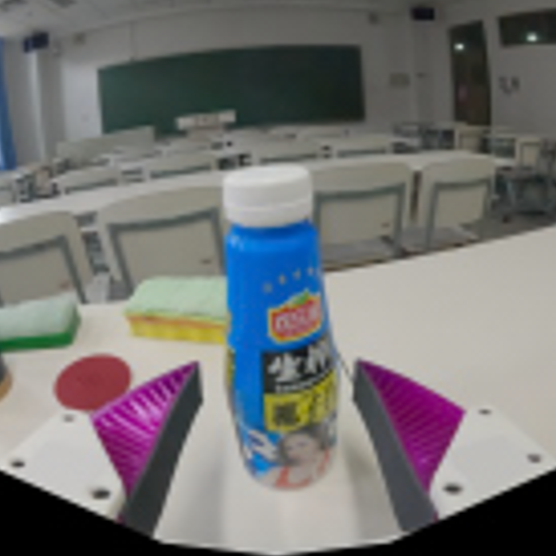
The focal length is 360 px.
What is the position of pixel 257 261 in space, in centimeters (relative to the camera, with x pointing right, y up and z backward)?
(-0.9, 0.7, -15.2)

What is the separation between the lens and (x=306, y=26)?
16.534 ft

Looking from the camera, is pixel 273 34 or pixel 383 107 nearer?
pixel 273 34

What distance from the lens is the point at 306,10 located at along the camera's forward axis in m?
4.899

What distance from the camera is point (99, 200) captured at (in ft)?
3.818

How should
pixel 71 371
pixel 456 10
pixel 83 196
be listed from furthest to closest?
pixel 456 10 > pixel 83 196 > pixel 71 371

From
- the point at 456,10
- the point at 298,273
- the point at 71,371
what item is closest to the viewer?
the point at 298,273

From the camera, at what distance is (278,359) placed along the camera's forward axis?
0.167 meters

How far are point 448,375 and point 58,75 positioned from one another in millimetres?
7009

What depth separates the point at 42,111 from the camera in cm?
460.2

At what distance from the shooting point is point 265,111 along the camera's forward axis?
220.29 inches

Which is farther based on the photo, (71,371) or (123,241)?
(123,241)

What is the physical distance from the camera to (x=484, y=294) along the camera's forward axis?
1.365 feet

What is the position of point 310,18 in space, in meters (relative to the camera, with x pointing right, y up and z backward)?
(0.585, 4.491, -4.979)

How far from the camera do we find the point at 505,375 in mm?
281

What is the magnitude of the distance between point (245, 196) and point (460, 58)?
22.658 ft

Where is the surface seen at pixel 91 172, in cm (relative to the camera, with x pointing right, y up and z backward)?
(-113.7, 61.0, -187.5)

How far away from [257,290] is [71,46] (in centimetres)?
695.0

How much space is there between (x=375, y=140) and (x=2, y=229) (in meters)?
2.289

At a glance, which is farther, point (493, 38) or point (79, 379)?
point (493, 38)

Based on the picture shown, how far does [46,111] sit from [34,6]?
7.613 ft

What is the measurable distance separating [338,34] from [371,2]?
93.3 cm

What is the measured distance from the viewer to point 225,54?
16.596 feet
